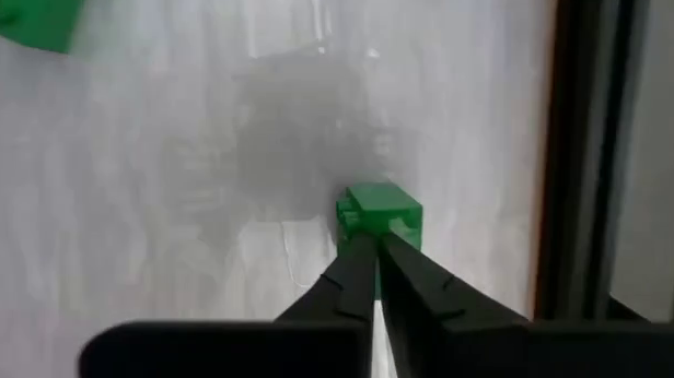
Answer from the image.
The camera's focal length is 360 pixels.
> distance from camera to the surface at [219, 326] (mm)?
36 millimeters
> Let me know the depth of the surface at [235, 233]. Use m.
0.141 meters
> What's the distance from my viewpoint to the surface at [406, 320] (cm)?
7.5 centimeters
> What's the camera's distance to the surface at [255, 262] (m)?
0.145 meters
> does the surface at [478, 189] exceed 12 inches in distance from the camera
nope
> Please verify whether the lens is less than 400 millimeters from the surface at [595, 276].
yep
